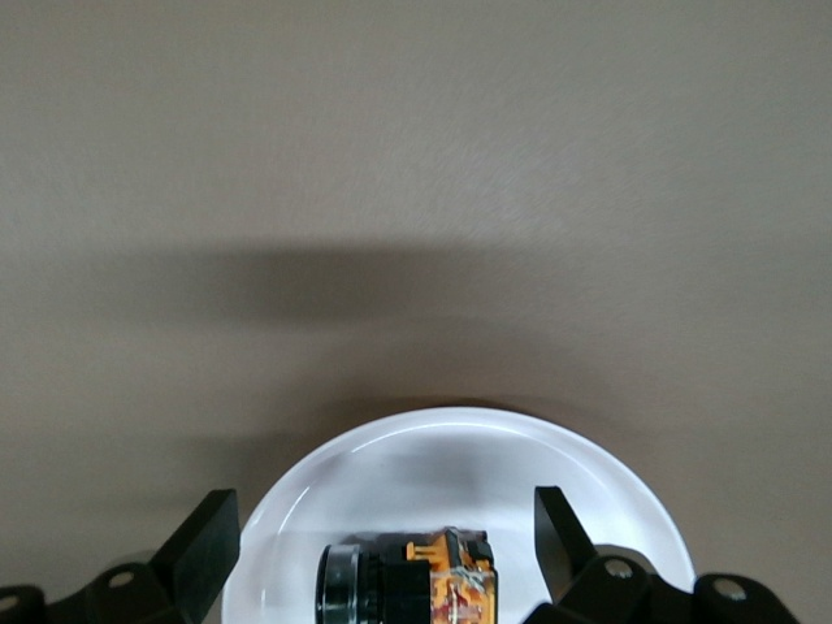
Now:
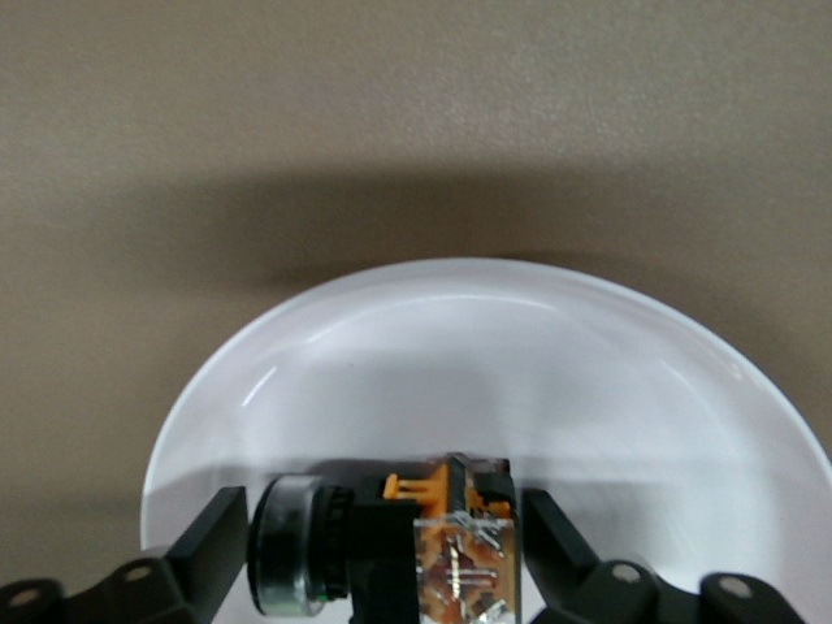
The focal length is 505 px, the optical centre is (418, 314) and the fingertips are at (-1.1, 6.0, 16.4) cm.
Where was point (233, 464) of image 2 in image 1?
[291, 536]
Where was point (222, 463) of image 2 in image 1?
[282, 534]
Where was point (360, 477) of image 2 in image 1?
[387, 545]
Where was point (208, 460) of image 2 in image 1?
[271, 534]
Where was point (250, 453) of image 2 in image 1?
[303, 526]
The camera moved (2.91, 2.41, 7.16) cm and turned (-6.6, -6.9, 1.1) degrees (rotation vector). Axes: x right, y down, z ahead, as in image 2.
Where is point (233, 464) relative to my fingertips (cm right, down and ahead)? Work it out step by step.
Same point in image 1: (291, 536)
Lens distortion: small
Corrected for the turn = (291, 536) rotated by (6.6, 6.9, -1.1) degrees = (361, 467)
Disparity in x = 361 − 233 = 128 px
Pixels from centre = 361 − 418 = -57 px
Depth = (focal length × move right − pixels from centre × move ahead) ÷ disparity = (505 × 2.91 − (-57) × 7.16) ÷ 128 = (1469.55 − (-408.12)) ÷ 128 = 1877.67 ÷ 128 = 14.7 cm
Right of the camera = (x − centre x) × depth ÷ focal length = (233 − 418) × 14.7 ÷ 505 = -5.4 cm
Down from the camera = (y − centre y) × depth ÷ focal length = (464 − 314) × 14.7 ÷ 505 = 4.4 cm
Offset = (right, down, depth) − fingertips = (-5.4, 4.4, 14.7) − (-1.1, 6.0, 16.4) = (-4.3, -1.6, -1.7) cm
If I closed now, would that point be between the fingertips? maybe
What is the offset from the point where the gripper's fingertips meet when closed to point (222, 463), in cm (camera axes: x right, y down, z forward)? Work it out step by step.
Same point in image 1: (282, 534)
Lens distortion: small
Corrected for the turn = (282, 534) rotated by (6.6, 6.9, -1.1) degrees = (353, 465)
Disparity in x = 353 − 222 = 131 px
Pixels from centre = 353 − 418 = -65 px
Depth = (focal length × move right − pixels from centre × move ahead) ÷ disparity = (505 × 2.91 − (-65) × 7.16) ÷ 131 = (1469.55 − (-465.4)) ÷ 131 = 1934.95 ÷ 131 = 14.8 cm
Right of the camera = (x − centre x) × depth ÷ focal length = (222 − 418) × 14.8 ÷ 505 = -5.7 cm
Down from the camera = (y − centre y) × depth ÷ focal length = (463 − 314) × 14.8 ÷ 505 = 4.4 cm
Offset = (right, down, depth) − fingertips = (-5.7, 4.4, 14.8) − (-1.1, 6.0, 16.4) = (-4.6, -1.6, -1.6) cm
If I closed now, would that point be between the fingertips? maybe
